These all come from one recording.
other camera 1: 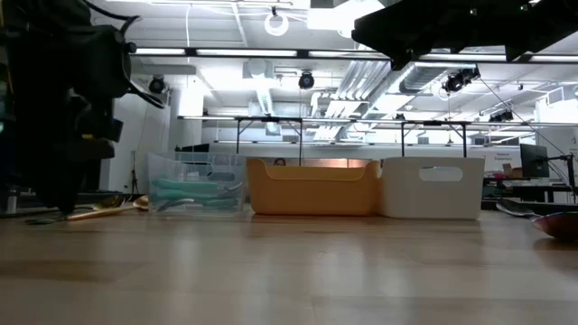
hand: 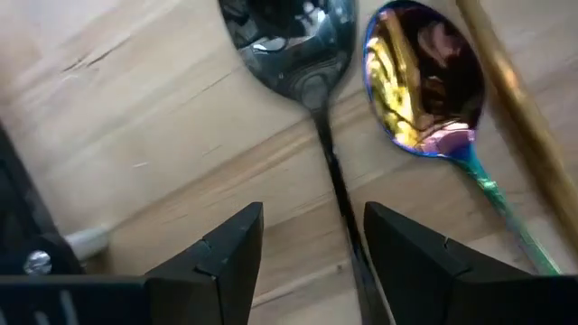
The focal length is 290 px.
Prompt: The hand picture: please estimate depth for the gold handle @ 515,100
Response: 99 mm

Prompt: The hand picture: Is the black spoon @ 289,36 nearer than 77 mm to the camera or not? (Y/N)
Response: N

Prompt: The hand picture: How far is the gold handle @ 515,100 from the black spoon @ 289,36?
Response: 80 mm

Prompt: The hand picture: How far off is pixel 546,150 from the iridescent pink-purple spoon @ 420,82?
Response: 50 mm

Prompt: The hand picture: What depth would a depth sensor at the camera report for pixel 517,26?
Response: 96 mm

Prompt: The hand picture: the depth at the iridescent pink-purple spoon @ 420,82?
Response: 97 mm

